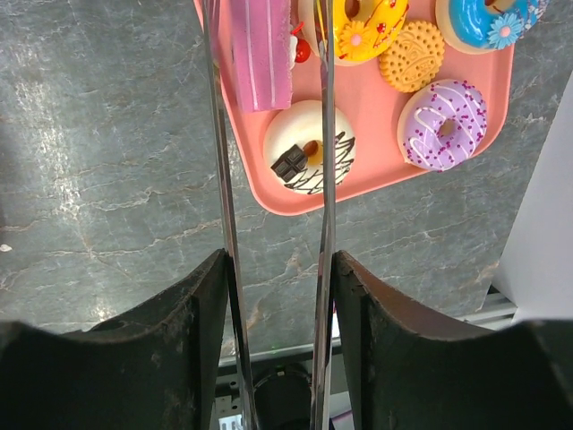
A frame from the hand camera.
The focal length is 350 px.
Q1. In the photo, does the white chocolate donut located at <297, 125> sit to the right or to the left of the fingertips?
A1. right

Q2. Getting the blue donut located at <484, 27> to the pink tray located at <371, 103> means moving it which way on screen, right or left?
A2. left

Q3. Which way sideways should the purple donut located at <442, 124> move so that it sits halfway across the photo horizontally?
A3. left

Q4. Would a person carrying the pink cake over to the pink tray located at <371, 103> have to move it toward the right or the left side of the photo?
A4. right

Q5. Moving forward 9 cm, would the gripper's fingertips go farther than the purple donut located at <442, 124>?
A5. no

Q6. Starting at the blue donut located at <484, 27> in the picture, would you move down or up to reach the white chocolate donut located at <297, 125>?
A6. down

